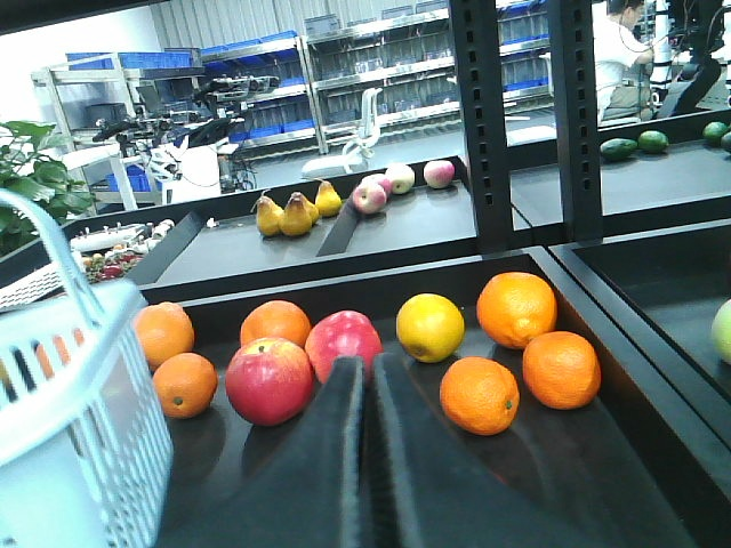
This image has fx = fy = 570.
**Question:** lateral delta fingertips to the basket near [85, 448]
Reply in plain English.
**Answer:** For the basket near [85, 448]: 16.3cm to the left.

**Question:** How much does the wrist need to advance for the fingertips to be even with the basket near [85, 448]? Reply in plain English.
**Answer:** Around 16.7cm to go.

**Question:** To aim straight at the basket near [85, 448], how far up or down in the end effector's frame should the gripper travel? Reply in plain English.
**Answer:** Roughly 14.8cm down.

